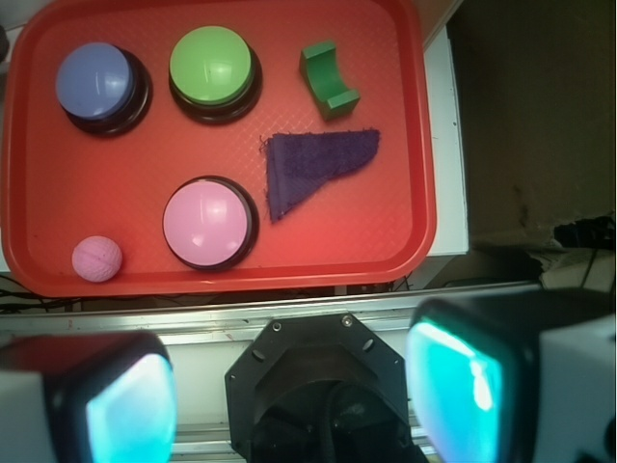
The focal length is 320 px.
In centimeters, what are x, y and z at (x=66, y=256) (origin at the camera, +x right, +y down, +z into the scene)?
(-21.5, 1.9, 29.0)

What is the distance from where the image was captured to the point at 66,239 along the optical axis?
0.290 meters

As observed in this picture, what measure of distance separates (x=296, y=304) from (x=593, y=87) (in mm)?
293

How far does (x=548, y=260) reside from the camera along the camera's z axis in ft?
0.963

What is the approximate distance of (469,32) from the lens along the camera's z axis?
298mm

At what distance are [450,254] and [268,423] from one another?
224mm

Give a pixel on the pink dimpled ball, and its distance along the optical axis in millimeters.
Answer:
(97, 257), 262 millimeters

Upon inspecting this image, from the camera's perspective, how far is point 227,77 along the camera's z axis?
0.267 metres

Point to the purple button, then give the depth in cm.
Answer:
(93, 81), 26.4 cm

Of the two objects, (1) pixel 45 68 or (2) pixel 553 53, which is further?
(1) pixel 45 68

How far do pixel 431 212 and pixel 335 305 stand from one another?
0.121 m

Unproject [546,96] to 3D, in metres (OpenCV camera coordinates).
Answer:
(0.218, -0.120, 0.253)

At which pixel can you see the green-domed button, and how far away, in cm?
(214, 66), 26.7 cm

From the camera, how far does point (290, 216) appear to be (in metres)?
0.295

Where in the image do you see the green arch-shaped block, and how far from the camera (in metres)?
(330, 79), 0.285 metres

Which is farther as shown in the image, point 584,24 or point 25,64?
point 25,64

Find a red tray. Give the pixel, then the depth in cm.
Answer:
(405, 145), 30.1 cm

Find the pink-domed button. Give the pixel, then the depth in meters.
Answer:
(209,222), 0.263 meters

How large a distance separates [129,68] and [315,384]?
29.6cm

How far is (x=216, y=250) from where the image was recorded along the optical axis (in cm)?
26.5

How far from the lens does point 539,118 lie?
0.265 m

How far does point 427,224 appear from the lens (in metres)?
0.286
